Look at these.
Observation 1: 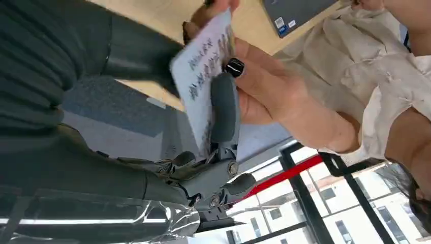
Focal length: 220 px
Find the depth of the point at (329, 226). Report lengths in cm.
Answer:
289
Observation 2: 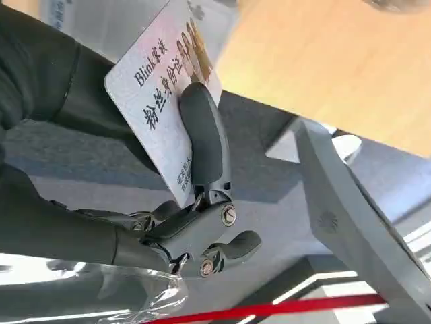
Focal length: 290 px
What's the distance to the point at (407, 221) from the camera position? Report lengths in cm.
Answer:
310
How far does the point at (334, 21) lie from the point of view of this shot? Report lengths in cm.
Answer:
27
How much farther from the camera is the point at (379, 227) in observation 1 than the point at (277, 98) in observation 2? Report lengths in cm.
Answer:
223
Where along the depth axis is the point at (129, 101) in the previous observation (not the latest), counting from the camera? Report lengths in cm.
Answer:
164
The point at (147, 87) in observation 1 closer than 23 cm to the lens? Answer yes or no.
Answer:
No.
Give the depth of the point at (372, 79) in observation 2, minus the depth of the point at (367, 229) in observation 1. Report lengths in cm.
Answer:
-234
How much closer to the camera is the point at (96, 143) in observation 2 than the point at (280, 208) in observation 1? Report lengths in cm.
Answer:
217
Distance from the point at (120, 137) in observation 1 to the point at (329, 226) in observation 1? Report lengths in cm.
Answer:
282
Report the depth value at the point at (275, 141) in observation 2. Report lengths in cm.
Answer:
153
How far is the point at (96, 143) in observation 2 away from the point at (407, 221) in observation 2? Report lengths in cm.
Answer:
322
